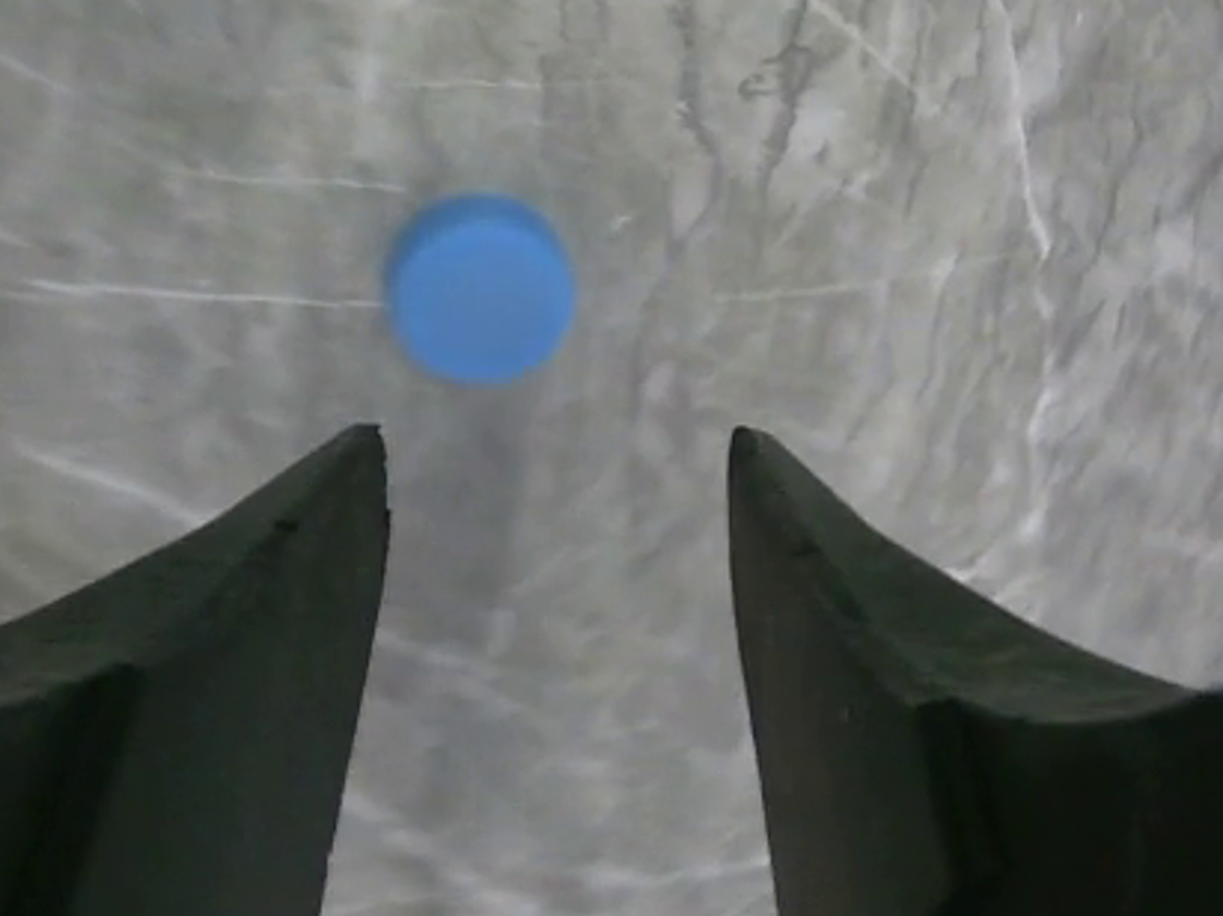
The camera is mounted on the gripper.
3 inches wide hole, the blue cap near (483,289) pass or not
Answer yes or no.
Yes.

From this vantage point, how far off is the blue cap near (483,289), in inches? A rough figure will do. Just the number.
8

